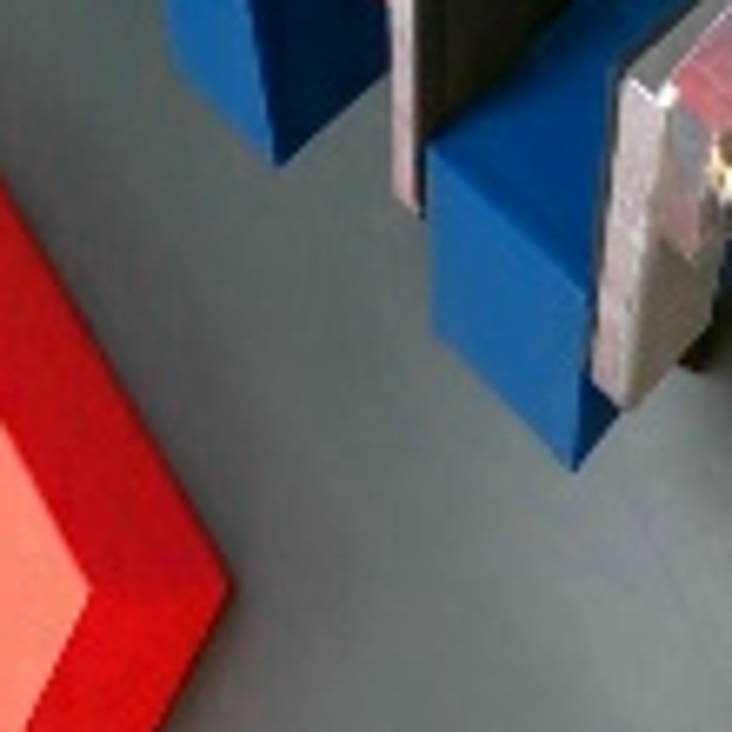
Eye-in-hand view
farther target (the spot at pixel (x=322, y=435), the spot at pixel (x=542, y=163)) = The spot at pixel (x=322, y=435)
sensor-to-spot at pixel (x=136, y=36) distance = 13 inches
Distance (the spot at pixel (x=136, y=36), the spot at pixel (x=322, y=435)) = 5 inches
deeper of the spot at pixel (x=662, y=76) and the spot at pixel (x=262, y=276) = The spot at pixel (x=262, y=276)
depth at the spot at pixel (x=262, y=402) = 12 inches
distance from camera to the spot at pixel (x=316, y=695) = 11 inches
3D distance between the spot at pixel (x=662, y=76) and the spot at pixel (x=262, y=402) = 8 inches
